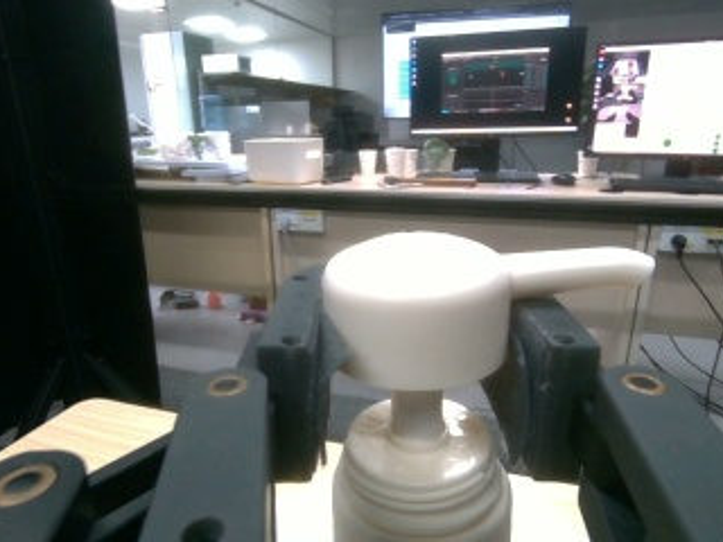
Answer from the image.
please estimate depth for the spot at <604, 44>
5.1 ft
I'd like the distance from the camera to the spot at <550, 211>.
3.3 ft
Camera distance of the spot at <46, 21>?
3.8 ft
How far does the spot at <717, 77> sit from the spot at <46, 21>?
6.1 ft
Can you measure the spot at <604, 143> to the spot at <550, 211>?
2.7 ft
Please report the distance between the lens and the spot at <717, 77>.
4.8 ft
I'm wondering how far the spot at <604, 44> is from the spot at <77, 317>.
5.9 ft
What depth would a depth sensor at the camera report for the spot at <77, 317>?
4.6 ft
